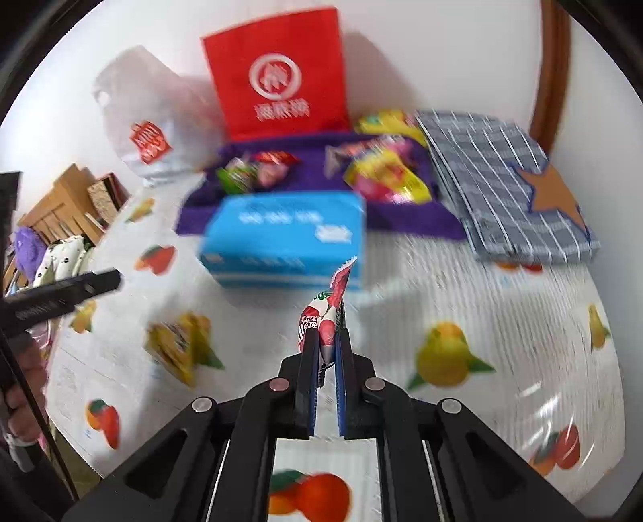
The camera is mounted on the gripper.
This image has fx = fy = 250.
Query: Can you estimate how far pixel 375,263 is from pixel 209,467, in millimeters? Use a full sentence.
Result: As the crow flies, pixel 209,467 to pixel 375,263 is 236 millimeters.
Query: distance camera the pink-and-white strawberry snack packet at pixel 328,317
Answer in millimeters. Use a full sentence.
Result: The camera sees the pink-and-white strawberry snack packet at pixel 328,317 at a depth of 114 millimeters.
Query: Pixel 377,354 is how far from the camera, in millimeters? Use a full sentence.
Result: Pixel 377,354 is at a depth of 200 millimeters.
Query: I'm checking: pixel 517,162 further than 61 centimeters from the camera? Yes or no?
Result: no
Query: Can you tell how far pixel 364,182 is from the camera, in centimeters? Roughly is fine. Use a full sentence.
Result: Seen from the camera, pixel 364,182 lies at a depth of 27 centimeters.
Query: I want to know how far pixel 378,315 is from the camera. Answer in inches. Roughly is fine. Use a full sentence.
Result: The depth of pixel 378,315 is 9 inches.
